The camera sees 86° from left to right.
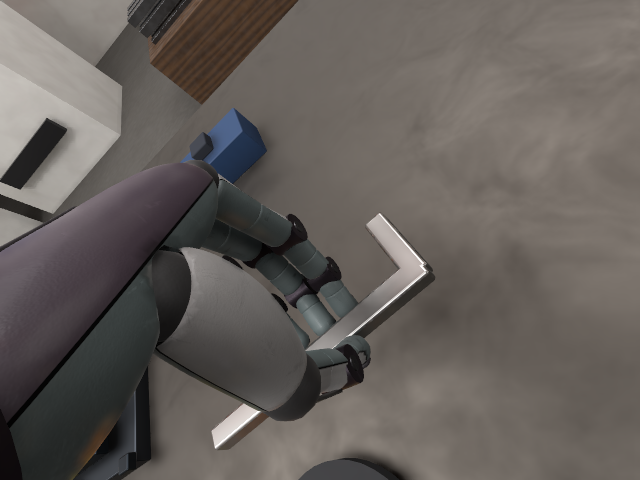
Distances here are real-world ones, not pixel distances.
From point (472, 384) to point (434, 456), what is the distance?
0.050 m

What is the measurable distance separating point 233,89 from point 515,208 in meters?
0.487

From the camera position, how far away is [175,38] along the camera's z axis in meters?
2.343

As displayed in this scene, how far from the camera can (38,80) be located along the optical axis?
124.68 inches

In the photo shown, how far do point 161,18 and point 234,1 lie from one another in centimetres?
54.1

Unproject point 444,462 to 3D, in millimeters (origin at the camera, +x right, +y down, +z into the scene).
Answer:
(76, 136, 210)

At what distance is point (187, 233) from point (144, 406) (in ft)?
1.248

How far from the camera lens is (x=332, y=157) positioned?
0.369 meters

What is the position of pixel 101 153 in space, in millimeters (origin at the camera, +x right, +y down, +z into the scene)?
(-2373, -939, 3738)

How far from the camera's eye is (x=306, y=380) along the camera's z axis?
106mm

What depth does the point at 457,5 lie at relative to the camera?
0.347 m

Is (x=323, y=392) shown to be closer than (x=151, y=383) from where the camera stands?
Yes

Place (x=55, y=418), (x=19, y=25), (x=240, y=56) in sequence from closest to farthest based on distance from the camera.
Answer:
1. (x=55, y=418)
2. (x=240, y=56)
3. (x=19, y=25)

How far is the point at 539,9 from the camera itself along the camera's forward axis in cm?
29.0

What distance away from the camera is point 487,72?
0.296m

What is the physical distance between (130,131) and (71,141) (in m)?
0.623

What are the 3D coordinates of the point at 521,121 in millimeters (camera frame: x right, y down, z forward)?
(154, -90, 262)

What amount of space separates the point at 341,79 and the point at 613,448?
39.9 centimetres

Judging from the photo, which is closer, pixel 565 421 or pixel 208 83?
pixel 565 421

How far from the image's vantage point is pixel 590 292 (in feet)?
0.655

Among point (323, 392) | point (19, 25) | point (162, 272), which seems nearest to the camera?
point (162, 272)

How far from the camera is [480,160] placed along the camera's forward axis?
270 mm
